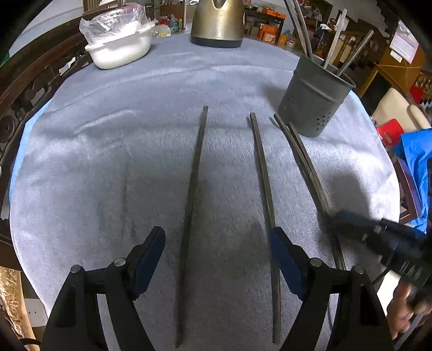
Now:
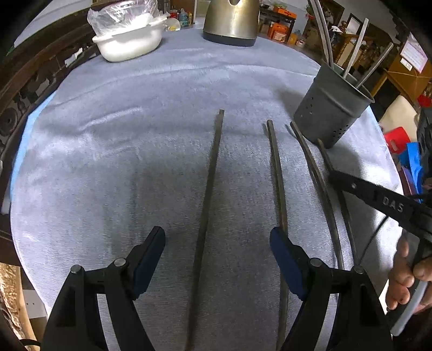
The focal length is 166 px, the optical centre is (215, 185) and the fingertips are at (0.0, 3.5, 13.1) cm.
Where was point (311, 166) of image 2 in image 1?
[296, 154]
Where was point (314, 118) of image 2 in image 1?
[296, 108]
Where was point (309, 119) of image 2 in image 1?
[291, 110]
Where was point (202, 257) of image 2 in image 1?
[188, 251]
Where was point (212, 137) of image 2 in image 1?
[197, 131]
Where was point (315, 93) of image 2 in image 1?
[295, 83]
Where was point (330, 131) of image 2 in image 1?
[313, 120]
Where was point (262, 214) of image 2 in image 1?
[247, 201]
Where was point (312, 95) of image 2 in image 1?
[293, 86]
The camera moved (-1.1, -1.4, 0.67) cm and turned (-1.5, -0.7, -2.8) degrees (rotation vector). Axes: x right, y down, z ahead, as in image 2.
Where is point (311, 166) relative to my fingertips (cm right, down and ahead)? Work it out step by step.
In image 1: (296, 154)
Lens distortion: noticeable, but triangulation still works here
Corrected for the turn = (296, 154) rotated by (1.5, 0.7, 2.8) degrees = (300, 153)
Shift in y = 153 - 166 = -13 px
Pixels from centre = 153 - 185 = -32 px
Depth = (focal length * move down - pixels from centre * move ahead) / shift = (166 * (-1.4) - (-32) * 0.67) / (-13) = (-232.4 - (-21.44)) / (-13) = -210.96 / (-13) = 16.2 cm
Right of the camera ≈ 10.7 cm
Down from the camera ≈ -2.1 cm
From the fingertips = (right, down, depth) - fingertips = (10.7, -2.1, 16.2) - (0.0, 3.5, 13.1) = (10.7, -5.6, 3.1) cm
Between the fingers? no
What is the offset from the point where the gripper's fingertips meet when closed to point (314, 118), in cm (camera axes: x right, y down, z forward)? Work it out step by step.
In image 1: (296, 108)
Lens distortion: too large to triangulate
Estimated depth ≈ 16.3 cm
Right of the camera ≈ 12.0 cm
Down from the camera ≈ -8.1 cm
From the fingertips = (right, down, depth) - fingertips = (12.0, -8.1, 16.3) - (0.0, 3.5, 13.1) = (12.0, -11.6, 3.2) cm
Between the fingers? no
